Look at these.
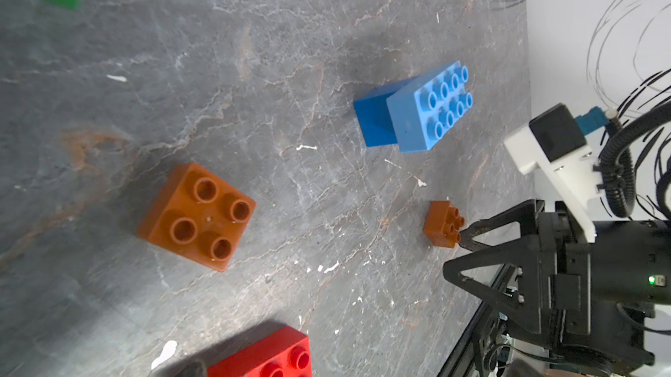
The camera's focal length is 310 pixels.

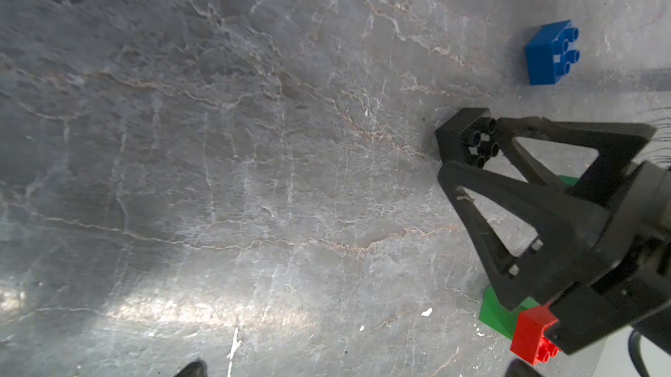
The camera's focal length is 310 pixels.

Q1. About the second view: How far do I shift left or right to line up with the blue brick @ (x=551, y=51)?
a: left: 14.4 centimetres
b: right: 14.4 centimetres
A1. b: right: 14.4 centimetres

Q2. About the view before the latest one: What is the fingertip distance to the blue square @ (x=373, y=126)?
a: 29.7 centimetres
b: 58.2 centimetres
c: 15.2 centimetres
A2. c: 15.2 centimetres

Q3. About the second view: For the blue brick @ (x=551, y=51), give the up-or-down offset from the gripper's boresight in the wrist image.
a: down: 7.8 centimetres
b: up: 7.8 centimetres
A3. b: up: 7.8 centimetres

